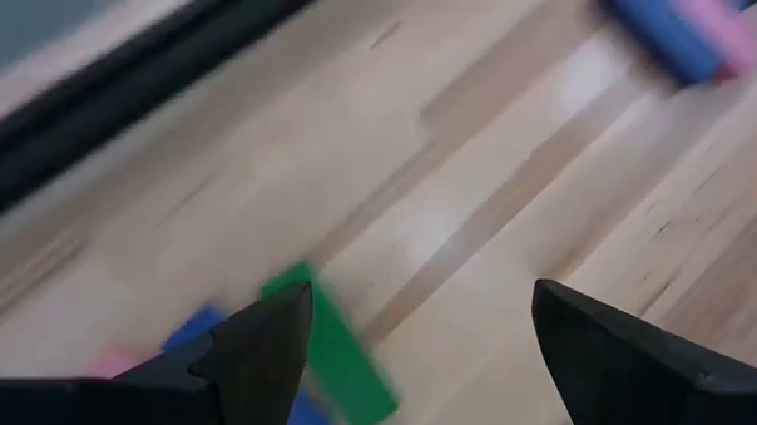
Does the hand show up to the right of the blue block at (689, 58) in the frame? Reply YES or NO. NO
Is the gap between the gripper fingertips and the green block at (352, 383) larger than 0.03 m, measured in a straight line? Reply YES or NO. YES
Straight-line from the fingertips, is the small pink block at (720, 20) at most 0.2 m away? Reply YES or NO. NO
